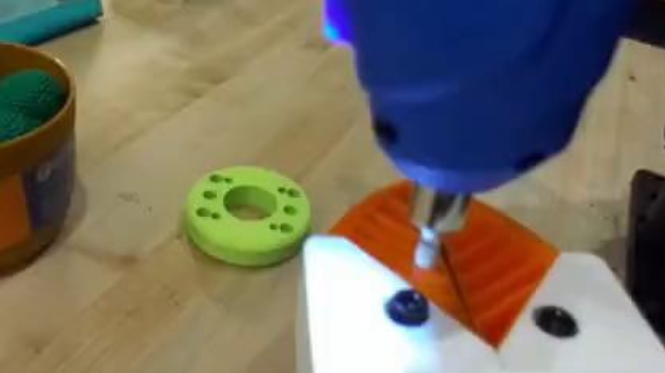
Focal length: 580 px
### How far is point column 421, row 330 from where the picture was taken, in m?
0.09 meters.

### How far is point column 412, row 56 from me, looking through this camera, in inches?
3 inches.

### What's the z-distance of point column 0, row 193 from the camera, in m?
0.30 meters.

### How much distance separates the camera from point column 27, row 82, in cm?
35 centimeters.

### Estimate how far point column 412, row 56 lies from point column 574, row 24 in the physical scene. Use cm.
2 centimeters.

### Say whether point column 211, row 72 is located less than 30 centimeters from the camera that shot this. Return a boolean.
False

